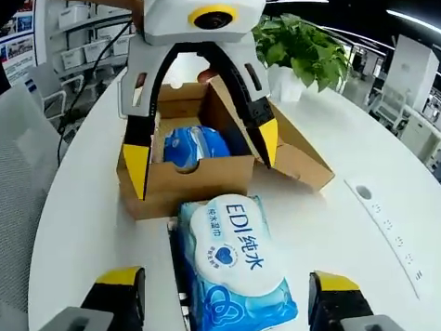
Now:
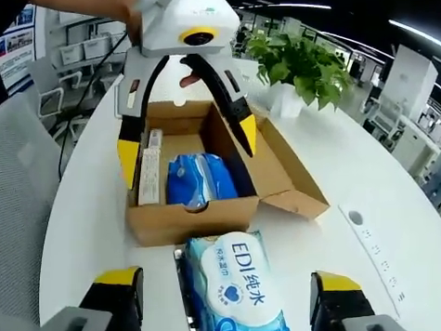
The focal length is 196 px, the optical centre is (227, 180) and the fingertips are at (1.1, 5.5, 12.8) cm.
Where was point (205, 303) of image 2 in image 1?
[195, 270]
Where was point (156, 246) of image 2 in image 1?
[149, 219]
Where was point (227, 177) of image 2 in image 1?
[223, 145]
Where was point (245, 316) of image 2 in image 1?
[240, 283]
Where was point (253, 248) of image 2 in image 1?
[251, 210]
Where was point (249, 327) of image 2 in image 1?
[245, 297]
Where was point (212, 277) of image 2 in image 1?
[201, 237]
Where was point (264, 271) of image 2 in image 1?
[262, 233]
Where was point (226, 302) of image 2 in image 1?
[217, 265]
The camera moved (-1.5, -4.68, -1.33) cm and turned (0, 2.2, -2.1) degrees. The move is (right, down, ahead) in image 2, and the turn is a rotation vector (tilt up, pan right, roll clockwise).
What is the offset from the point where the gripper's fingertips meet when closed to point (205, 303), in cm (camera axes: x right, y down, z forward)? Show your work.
Same point in image 1: (195, 270)
Lens distortion: too large to triangulate
Depth by eye ≈ 16.2 cm
Right of the camera ≈ -2.1 cm
Down from the camera ≈ 11.9 cm
From the fingertips = (right, down, depth) − fingertips = (-2.1, 11.9, 16.2) − (1.1, 5.5, 12.8) = (-3.2, 6.4, 3.4) cm
Between the fingers? no
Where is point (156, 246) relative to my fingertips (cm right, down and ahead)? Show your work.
Same point in image 1: (149, 219)
Lens distortion: too large to triangulate
Depth by eye ≈ 25.5 cm
Right of the camera ≈ -10.0 cm
Down from the camera ≈ 9.4 cm
From the fingertips = (right, down, depth) − fingertips = (-10.0, 9.4, 25.5) − (1.1, 5.5, 12.8) = (-11.1, 3.9, 12.7) cm
Between the fingers? no
